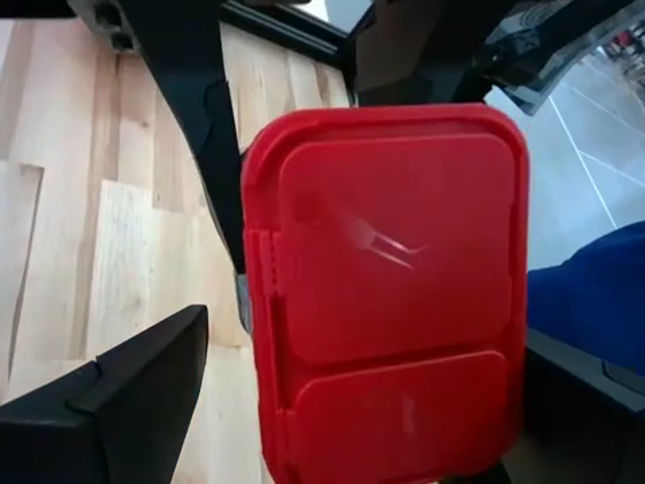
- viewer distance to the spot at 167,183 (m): 0.399
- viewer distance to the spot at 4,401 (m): 0.258
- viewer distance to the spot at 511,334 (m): 0.073
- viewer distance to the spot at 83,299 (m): 0.312
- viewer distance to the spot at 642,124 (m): 5.154
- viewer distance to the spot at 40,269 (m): 0.303
